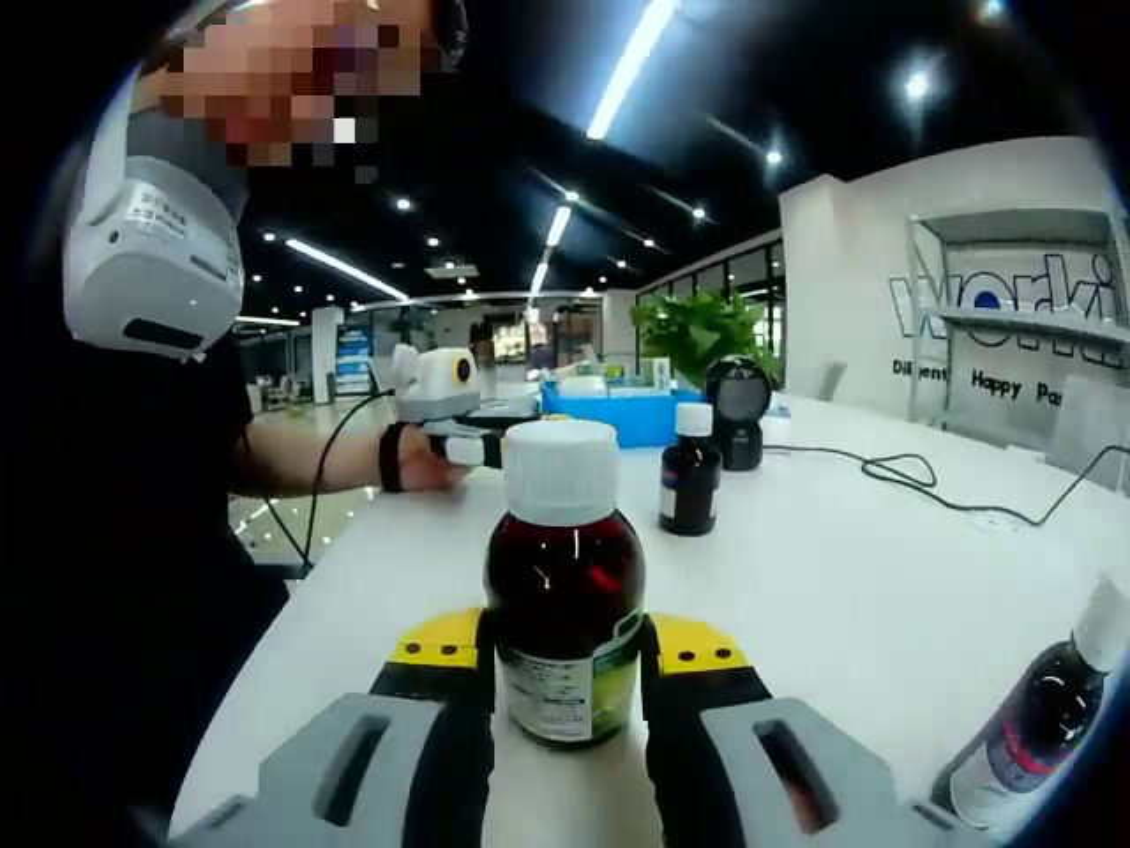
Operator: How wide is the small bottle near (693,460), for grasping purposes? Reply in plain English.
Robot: Close to 1.7 inches.
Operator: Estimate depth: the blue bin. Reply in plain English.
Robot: Roughly 21.0 inches.
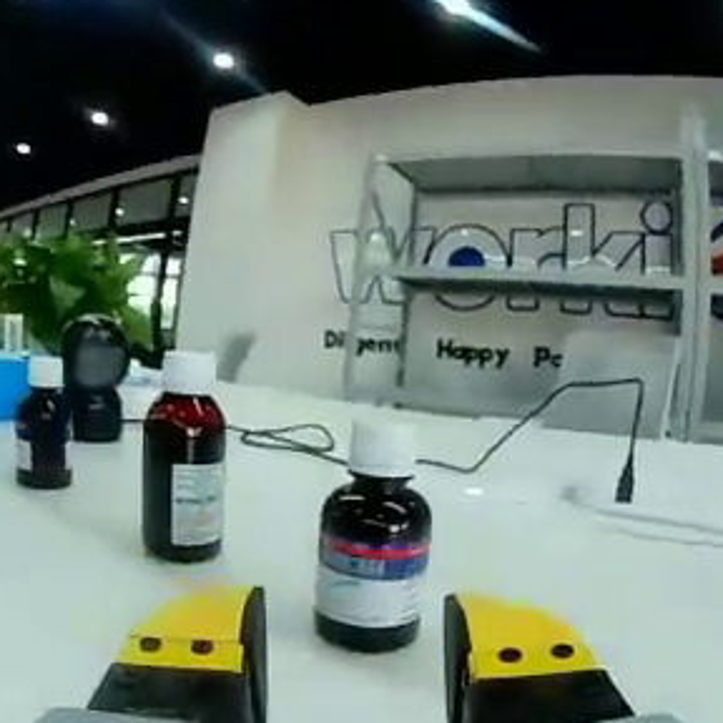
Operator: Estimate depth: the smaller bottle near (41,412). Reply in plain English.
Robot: Roughly 13.2 inches.
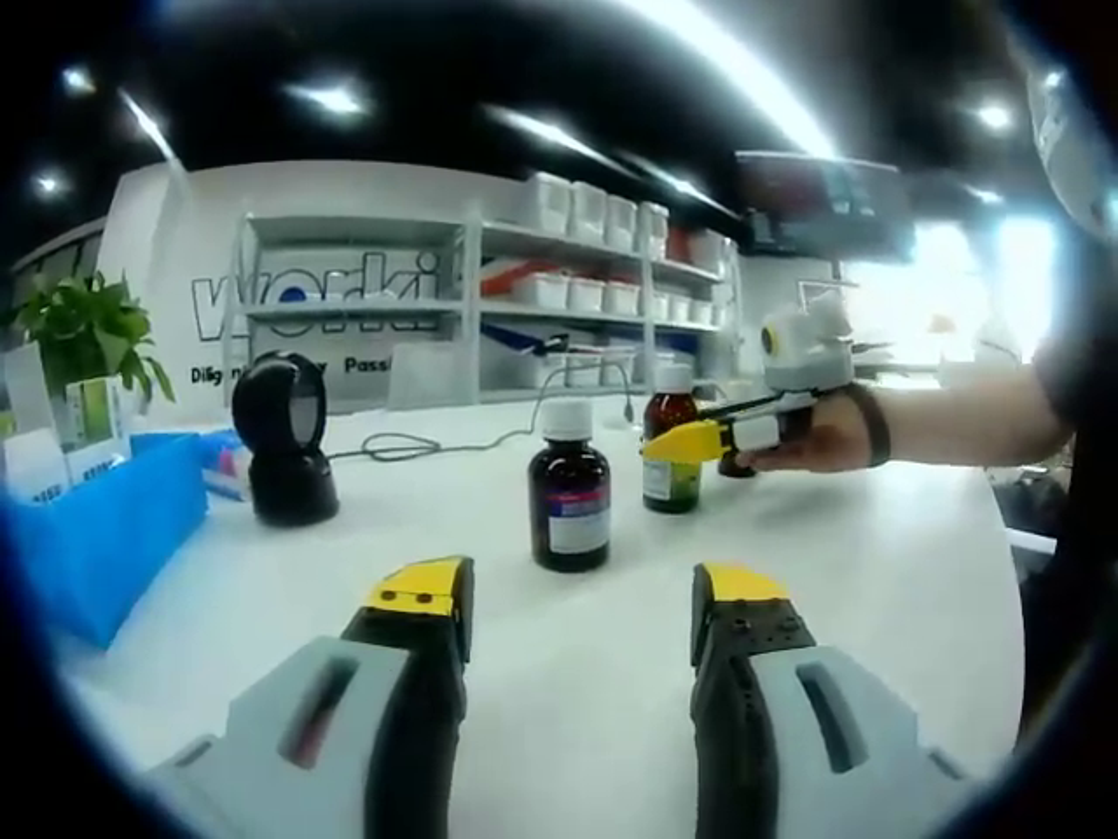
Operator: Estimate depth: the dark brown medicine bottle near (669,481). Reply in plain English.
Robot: Roughly 11.5 inches.
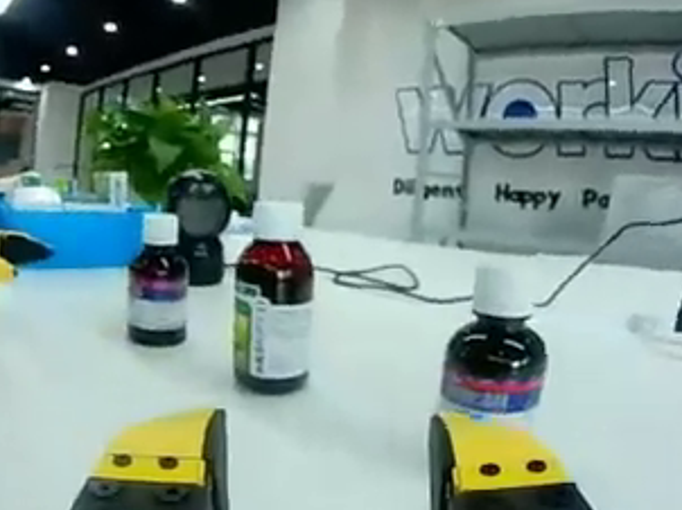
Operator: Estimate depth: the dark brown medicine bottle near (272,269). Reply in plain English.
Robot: Roughly 10.5 inches.
